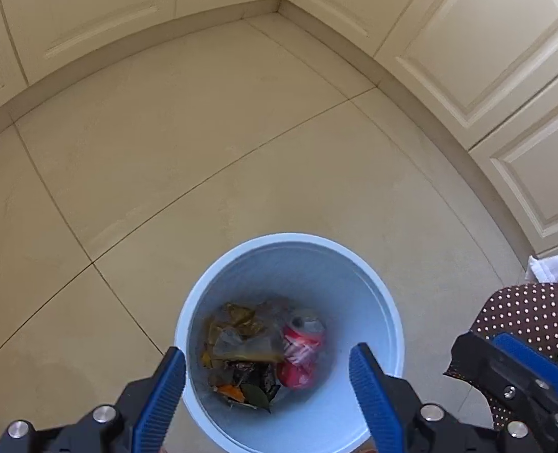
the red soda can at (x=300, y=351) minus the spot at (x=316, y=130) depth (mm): -327
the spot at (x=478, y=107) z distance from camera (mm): 708
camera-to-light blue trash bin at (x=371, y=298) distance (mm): 351
